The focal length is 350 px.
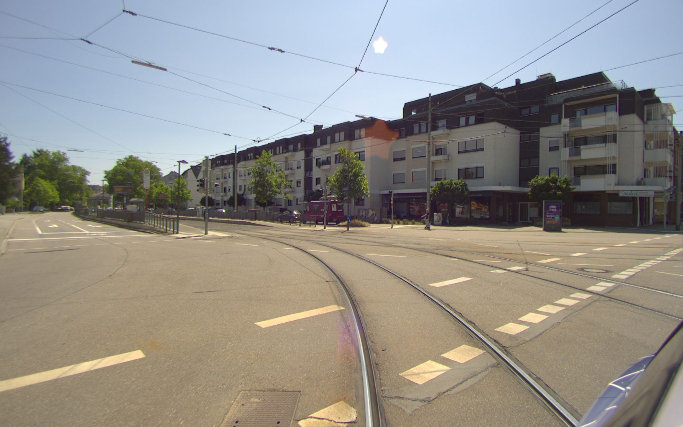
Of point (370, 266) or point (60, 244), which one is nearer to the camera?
point (370, 266)

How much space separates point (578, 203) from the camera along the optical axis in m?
35.4

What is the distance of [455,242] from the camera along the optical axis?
16.0 metres

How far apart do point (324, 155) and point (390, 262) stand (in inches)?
1625

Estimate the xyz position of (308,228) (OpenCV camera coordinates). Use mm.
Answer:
(-2059, 1394, 25959)

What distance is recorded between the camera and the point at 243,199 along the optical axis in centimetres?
6571

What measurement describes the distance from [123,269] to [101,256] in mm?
3433

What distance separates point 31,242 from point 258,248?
11432 millimetres

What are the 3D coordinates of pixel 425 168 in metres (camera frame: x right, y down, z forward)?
(10.38, -4.63, 41.10)

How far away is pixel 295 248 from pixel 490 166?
1133 inches

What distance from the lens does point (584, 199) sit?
3583 cm

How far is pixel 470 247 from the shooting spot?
1428cm

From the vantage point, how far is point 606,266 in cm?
943

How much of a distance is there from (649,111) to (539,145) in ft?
33.2

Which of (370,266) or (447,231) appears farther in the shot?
(447,231)

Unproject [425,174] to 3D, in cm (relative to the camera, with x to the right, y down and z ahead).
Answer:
(1038, -388, 4119)

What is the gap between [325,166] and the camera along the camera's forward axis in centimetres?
4899

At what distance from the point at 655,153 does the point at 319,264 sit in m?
41.2

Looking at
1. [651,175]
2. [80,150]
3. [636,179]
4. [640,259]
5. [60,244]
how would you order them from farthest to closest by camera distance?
[80,150] > [651,175] > [636,179] > [60,244] > [640,259]

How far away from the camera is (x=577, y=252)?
12837 millimetres

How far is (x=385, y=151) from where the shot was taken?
45.4 m

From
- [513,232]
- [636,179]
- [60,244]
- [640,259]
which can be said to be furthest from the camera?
[636,179]

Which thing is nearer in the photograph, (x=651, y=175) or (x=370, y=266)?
(x=370, y=266)
